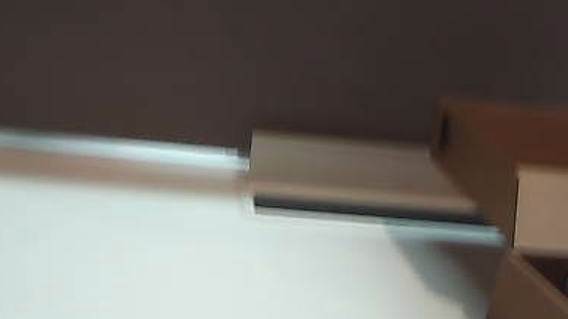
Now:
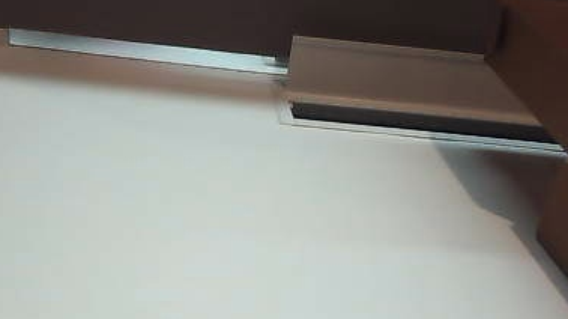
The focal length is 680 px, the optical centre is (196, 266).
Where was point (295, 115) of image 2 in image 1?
[257, 205]
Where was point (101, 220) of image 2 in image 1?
[77, 317]
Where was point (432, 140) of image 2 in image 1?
[384, 226]
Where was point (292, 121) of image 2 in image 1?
[255, 212]
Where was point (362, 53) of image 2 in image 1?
[318, 148]
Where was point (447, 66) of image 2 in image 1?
[396, 159]
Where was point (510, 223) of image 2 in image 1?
[460, 308]
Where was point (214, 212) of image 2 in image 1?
[185, 306]
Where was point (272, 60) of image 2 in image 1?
[234, 155]
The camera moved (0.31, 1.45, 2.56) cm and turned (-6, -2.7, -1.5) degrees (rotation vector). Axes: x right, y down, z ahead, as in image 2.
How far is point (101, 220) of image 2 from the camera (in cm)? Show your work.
In image 1: (77, 317)
Lens distortion: small
Without the rotation = (77, 317) rotated by (6, 2.7, 1.5) degrees = (110, 243)
Shift in y = 243 - 220 = 23 px
Pixels from centre = 243 - 266 = -23 px
Depth = (focal length * move down - pixels from centre * move ahead) / shift = (680 * 1.45 - (-23) * 2.56) / 23 = (986 - (-58.88)) / 23 = 1044.88 / 23 = 45.4 cm
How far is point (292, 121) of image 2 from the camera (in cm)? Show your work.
In image 1: (255, 212)
Lens distortion: small
Without the rotation = (255, 212) rotated by (6, 2.7, 1.5) degrees = (291, 141)
Shift in y = 141 - 121 = 20 px
Pixels from centre = 141 - 266 = -125 px
Depth = (focal length * move down - pixels from centre * move ahead) / shift = (680 * 1.45 - (-125) * 2.56) / 20 = (986 - (-320)) / 20 = 1306 / 20 = 65.3 cm
